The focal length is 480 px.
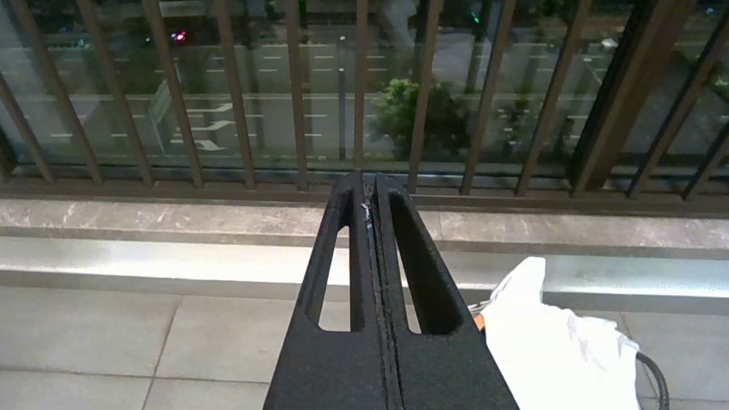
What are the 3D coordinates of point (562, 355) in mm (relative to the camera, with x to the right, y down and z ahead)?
(325, 249, 825)

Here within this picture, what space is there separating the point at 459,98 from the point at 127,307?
0.99 meters

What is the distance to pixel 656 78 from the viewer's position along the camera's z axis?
95.1 centimetres

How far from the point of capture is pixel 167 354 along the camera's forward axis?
1.16m

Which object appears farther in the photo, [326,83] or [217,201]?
[217,201]

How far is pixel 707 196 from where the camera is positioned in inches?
44.98

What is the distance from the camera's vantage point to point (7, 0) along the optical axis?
854 millimetres

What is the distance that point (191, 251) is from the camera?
3.883ft

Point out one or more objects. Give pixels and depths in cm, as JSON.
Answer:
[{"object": "white garment", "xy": [560, 374], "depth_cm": 79.0}]

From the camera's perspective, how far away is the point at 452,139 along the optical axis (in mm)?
1072

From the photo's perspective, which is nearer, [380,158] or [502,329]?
[502,329]

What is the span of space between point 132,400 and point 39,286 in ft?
1.54

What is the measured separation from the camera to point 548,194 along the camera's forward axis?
1149 mm

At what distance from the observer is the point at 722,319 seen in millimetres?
1295

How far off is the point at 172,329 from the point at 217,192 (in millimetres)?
391

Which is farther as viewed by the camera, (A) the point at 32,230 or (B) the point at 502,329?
(A) the point at 32,230

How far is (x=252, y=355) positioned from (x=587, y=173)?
34.58 inches

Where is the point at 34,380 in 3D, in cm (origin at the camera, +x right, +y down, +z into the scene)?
(-79.5, 42.4, 109.6)
